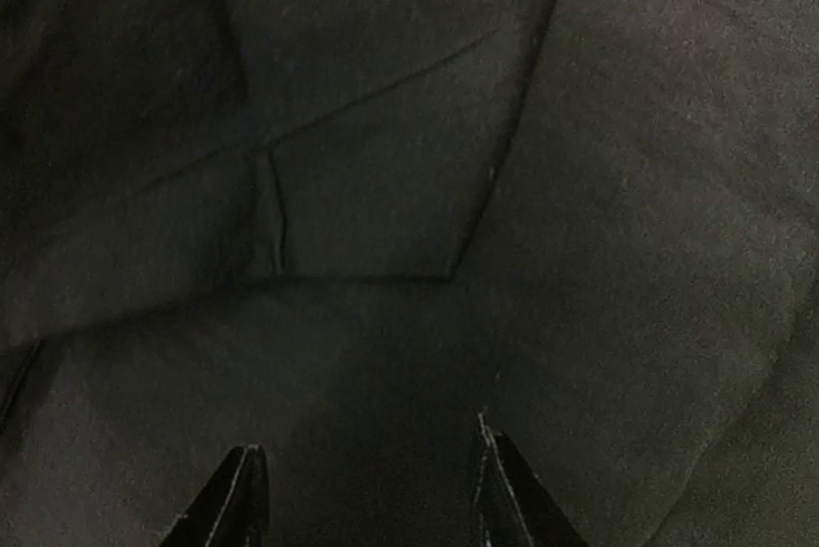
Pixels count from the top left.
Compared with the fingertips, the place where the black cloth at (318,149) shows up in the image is higher.
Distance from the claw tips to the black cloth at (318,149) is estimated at 3.3 inches.
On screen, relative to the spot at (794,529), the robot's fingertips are higher.
